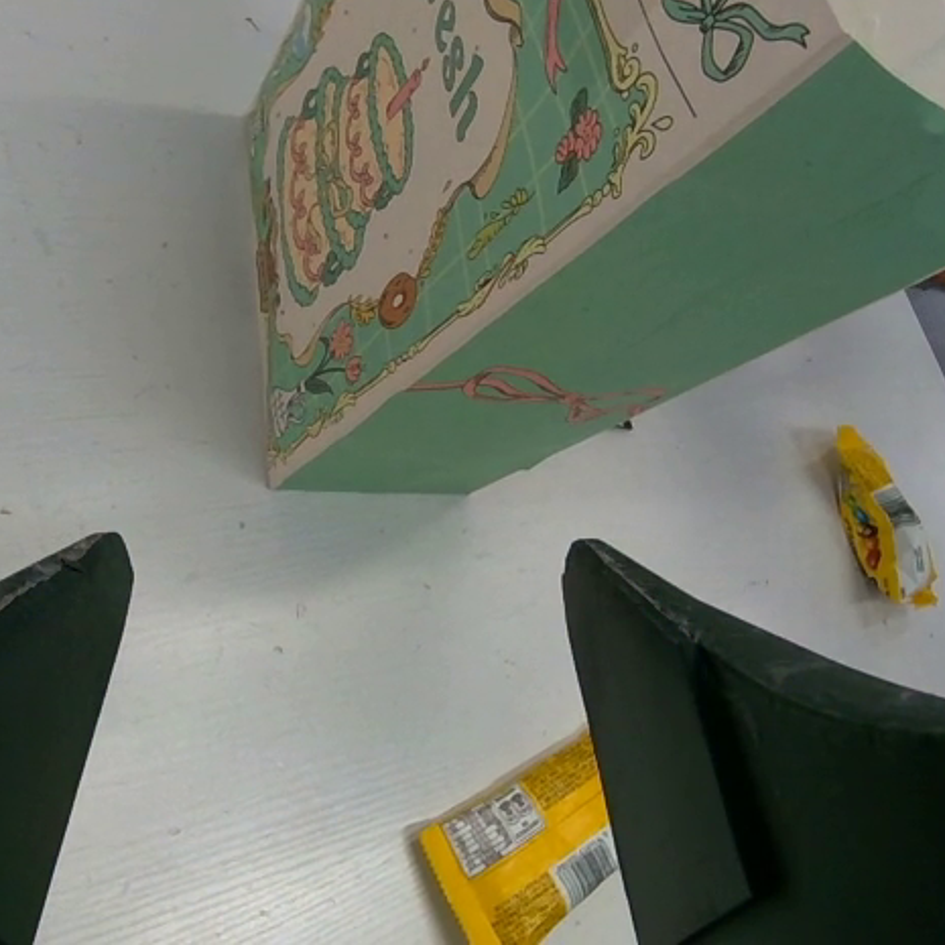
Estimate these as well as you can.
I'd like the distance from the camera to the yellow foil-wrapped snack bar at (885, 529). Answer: 52.2cm
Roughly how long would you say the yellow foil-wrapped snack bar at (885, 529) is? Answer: 12.4cm
